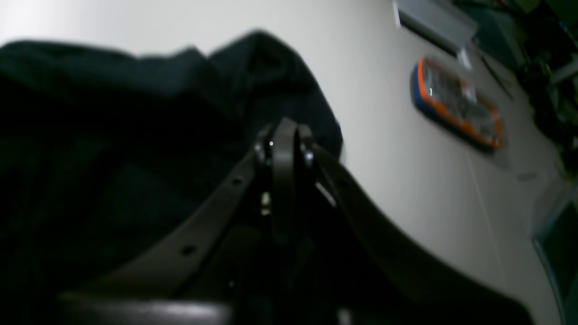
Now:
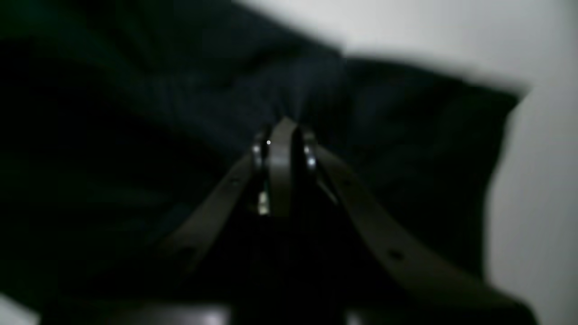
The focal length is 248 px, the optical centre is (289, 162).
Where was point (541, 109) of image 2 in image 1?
[358, 136]
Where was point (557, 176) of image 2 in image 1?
[384, 180]
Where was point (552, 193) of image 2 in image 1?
[384, 193]
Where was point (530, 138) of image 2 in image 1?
[356, 156]
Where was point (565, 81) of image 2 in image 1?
[371, 115]
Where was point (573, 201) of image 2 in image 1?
[401, 196]
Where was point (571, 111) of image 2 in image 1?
[381, 134]
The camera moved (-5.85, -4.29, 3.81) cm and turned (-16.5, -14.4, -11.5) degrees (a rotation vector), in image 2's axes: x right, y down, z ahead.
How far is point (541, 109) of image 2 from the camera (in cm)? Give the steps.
Match in image 1: (358, 136)
Lens distortion: small
Corrected for the turn = (358, 136) rotated by (16.5, 14.4, 11.5) degrees = (453, 76)
Shift in x = 453 - 541 = -88 px
Pixels from centre = 453 - 289 = 164 px
Depth = (focal length * move right - pixels from centre * move ahead) / shift = (248 * (-5.85) - 164 * 3.81) / (-88) = (-1450.8 - 624.84) / (-88) = -2075.64 / (-88) = 23.6 cm
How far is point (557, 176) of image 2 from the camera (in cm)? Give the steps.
Match in image 1: (384, 180)
Lens distortion: too large to triangulate
Depth by eye: about 22.4 cm
